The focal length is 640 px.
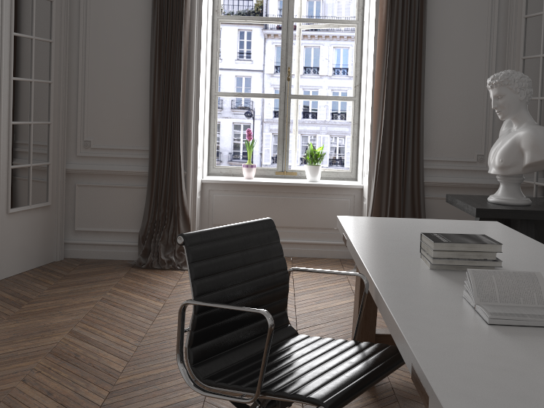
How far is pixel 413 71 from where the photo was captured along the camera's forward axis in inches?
209

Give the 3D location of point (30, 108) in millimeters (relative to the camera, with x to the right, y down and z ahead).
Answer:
(-1885, -750, 5015)

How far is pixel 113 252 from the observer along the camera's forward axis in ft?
18.6

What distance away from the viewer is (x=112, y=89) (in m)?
5.50

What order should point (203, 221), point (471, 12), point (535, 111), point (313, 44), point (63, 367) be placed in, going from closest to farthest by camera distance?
point (63, 367)
point (535, 111)
point (471, 12)
point (203, 221)
point (313, 44)

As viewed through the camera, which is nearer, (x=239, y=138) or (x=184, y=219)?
(x=184, y=219)

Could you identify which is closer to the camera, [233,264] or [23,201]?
[233,264]

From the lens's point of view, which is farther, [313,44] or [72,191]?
[313,44]

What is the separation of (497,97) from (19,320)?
11.2ft

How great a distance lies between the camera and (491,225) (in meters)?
3.48

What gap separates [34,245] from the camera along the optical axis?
525cm

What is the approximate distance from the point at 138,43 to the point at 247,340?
12.7ft

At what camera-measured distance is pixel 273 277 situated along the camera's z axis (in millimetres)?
2306

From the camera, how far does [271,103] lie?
900 cm

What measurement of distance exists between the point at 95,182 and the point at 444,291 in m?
4.10

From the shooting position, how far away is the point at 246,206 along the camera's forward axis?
597cm

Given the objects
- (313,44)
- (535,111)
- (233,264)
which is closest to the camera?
(233,264)

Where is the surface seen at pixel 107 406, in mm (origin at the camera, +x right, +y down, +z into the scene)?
(-718, 881, 2924)

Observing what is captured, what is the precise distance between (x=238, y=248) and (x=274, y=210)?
149 inches

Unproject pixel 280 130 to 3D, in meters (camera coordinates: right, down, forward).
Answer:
(0.08, -0.71, 6.18)

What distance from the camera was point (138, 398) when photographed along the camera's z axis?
9.90ft

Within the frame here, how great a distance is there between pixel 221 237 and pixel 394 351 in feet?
2.18

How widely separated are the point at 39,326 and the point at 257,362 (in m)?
2.26
